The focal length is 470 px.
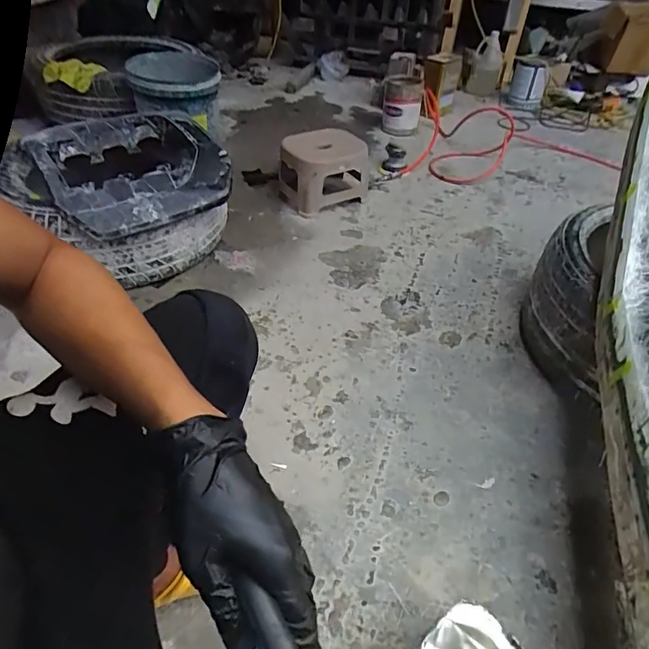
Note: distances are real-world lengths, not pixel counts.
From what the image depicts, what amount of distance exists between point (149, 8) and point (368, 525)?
6.365 ft

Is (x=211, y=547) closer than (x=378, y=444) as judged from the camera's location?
Yes

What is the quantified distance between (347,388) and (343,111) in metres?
1.638

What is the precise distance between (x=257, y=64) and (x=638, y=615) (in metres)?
2.750

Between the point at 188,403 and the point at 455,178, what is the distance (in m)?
1.708

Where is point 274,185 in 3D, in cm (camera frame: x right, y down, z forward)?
(-17.2, -47.8, 162.1)

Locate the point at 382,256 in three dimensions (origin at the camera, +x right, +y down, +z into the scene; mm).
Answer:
(168, -197, 1371)

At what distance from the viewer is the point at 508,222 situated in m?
1.539

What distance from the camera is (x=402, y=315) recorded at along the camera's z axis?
3.940 feet

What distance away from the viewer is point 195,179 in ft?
3.787

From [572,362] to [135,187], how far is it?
1.062 m

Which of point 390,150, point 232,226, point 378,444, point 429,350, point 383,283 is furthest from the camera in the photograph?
point 390,150

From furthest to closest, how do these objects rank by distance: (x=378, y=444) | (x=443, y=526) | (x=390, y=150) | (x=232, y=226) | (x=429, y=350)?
(x=390, y=150)
(x=232, y=226)
(x=429, y=350)
(x=378, y=444)
(x=443, y=526)

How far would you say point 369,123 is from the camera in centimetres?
218.5

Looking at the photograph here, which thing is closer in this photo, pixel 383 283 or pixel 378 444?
pixel 378 444

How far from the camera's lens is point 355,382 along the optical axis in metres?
1.027

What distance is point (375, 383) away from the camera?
103.4cm

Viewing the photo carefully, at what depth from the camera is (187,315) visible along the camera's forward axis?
0.463 m

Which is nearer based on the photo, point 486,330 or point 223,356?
point 223,356

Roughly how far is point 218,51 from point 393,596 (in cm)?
268.2

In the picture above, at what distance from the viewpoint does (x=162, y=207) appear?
111.0 cm

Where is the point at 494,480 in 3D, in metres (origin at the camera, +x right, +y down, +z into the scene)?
(0.316, 0.289, 0.874)

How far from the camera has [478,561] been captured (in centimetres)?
76.3
